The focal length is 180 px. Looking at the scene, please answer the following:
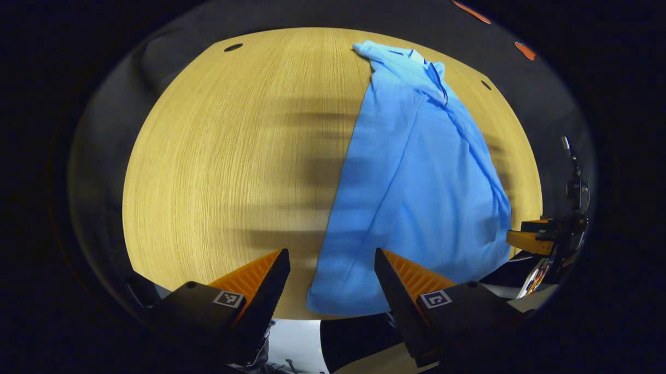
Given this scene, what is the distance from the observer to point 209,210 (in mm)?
174

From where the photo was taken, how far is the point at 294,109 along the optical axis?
0.701 feet

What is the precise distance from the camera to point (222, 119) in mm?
202

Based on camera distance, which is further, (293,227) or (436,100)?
(436,100)

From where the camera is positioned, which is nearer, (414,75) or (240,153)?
(240,153)

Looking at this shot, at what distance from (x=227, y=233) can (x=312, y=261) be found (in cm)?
10.6

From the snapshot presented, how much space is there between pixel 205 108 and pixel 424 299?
1.194ft

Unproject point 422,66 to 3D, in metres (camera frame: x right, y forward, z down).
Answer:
(0.195, 0.255, -0.299)

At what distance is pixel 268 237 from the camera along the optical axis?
176 mm

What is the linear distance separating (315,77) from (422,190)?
0.254 meters

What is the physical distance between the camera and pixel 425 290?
7.7 centimetres

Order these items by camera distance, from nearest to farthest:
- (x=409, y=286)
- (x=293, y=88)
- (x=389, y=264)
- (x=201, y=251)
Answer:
1. (x=409, y=286)
2. (x=389, y=264)
3. (x=201, y=251)
4. (x=293, y=88)

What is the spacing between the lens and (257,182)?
0.618ft

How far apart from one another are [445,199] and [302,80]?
29.5 cm

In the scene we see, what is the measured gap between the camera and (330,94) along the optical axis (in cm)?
22.5

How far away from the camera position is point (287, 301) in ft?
0.530

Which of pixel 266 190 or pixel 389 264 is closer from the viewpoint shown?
pixel 389 264

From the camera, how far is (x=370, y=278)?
17.1 centimetres

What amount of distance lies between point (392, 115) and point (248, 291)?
0.894 ft

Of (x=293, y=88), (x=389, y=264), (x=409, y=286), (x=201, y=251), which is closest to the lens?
(x=409, y=286)

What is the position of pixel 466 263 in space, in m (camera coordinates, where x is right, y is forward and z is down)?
(0.200, 0.179, 0.129)

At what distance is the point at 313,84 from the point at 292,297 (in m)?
0.334

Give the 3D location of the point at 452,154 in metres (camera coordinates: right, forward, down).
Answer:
(0.186, 0.222, -0.058)
